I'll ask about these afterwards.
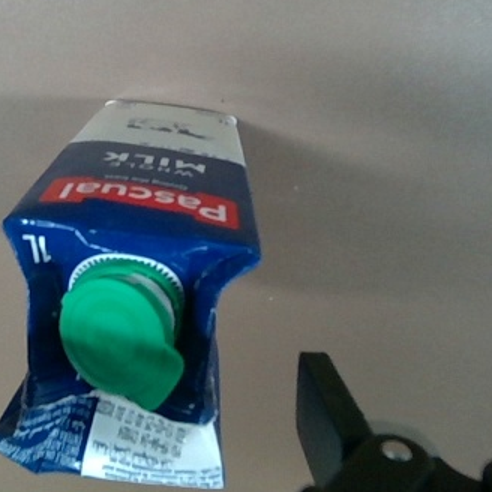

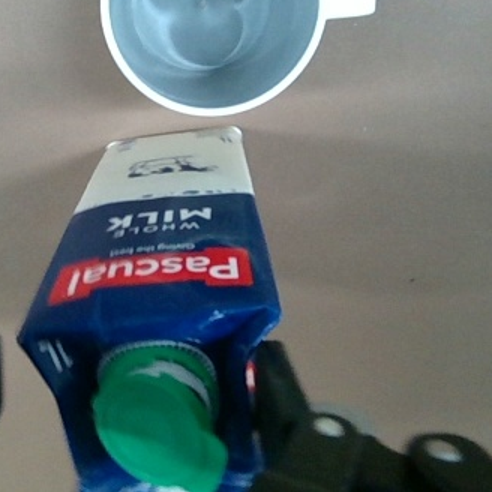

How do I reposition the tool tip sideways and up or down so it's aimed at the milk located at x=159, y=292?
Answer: Correction is 0.9 centimetres to the right and 3.3 centimetres up.
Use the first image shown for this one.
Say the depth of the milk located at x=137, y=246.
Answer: I'd say 15.2 centimetres.
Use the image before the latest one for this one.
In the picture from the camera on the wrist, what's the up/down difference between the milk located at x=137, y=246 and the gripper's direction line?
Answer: Jog 4.2 centimetres up.
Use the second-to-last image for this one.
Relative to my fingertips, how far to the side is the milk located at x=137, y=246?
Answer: Just about 0.3 centimetres to the right.
